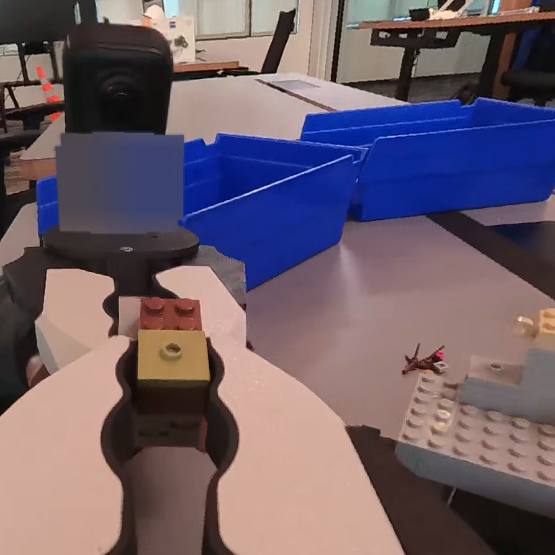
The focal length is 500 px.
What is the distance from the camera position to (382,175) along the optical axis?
2.225 feet

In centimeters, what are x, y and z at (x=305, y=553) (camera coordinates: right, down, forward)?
(0.4, 3.9, 6.7)

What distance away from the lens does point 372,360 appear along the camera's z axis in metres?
0.405

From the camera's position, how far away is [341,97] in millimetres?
1340

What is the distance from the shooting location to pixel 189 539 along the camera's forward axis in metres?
0.235

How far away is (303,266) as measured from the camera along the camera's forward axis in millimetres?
571

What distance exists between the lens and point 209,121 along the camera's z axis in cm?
111.7

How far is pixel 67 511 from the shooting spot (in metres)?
0.066

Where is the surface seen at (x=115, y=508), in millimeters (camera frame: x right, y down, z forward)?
(-24, 35, 69)

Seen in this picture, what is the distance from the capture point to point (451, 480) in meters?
0.177

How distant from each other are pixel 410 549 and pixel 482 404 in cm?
13.9

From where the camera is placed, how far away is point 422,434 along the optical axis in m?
0.183

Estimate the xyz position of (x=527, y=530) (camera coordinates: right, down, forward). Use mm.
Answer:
(91, 95, 193)
